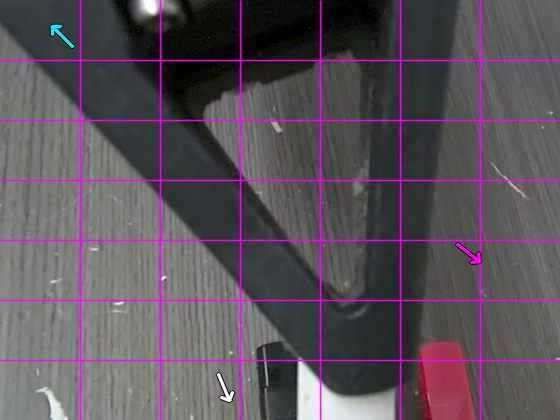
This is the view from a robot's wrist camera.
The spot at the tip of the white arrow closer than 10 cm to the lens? Nope.
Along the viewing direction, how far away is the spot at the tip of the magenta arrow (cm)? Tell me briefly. Depth: 22.5 cm.
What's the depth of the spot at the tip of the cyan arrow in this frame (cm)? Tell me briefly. Its depth is about 7.3 cm.
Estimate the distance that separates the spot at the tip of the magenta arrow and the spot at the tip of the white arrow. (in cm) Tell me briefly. They're about 12.3 cm apart.
